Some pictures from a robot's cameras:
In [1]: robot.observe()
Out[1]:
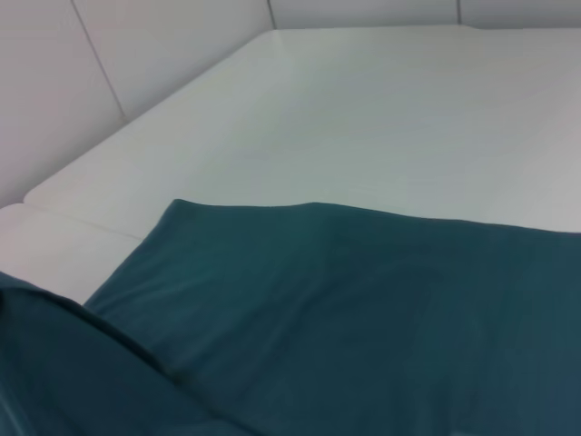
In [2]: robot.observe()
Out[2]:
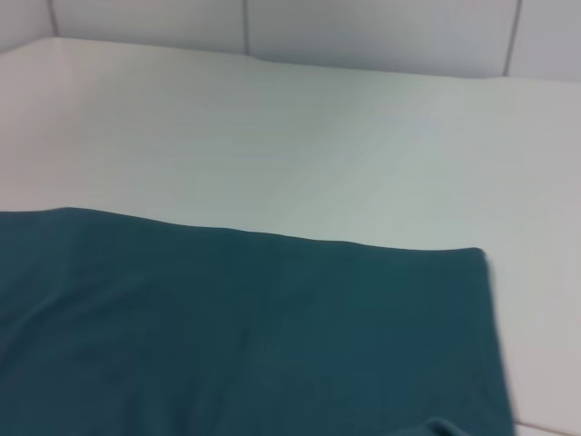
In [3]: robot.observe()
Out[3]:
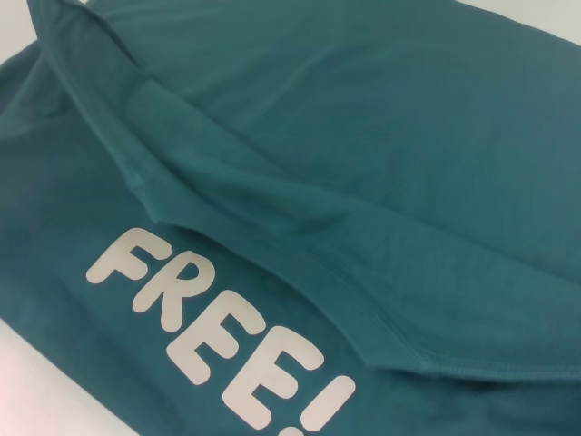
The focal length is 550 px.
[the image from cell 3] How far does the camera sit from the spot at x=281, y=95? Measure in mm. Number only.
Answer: 419
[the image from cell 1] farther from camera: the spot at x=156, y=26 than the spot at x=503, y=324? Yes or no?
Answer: Yes.
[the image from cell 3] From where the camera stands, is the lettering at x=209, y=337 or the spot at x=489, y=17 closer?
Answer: lettering at x=209, y=337
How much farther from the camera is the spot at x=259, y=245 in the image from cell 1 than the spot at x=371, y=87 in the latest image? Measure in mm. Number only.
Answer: 108
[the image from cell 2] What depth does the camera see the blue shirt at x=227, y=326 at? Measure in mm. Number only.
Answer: 364
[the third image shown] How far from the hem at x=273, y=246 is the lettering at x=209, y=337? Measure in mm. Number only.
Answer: 68
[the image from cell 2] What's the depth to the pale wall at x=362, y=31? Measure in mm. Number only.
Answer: 751
